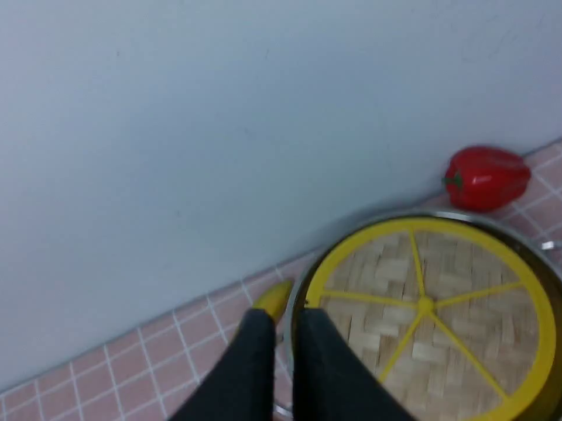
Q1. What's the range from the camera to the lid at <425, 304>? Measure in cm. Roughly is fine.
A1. Roughly 47 centimetres

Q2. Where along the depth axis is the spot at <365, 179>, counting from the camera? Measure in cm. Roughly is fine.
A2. Roughly 59 centimetres

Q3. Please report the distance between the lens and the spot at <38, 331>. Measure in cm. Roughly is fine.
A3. Roughly 58 centimetres

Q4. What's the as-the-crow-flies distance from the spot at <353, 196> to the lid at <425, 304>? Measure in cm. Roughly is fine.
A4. Roughly 17 centimetres

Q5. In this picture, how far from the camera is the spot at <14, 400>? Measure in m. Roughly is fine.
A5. Roughly 0.65 metres

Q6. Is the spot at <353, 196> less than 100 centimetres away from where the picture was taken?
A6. Yes

